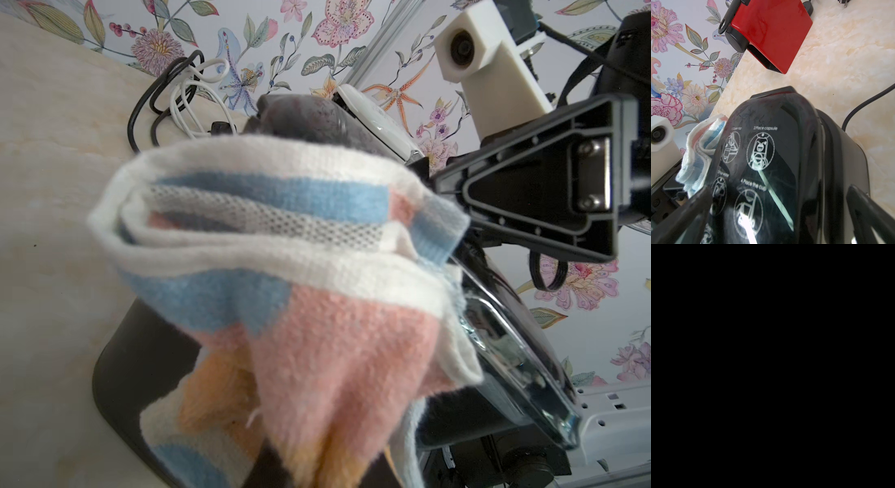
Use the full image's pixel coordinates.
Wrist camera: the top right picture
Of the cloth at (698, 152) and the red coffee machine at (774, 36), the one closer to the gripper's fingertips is the cloth.
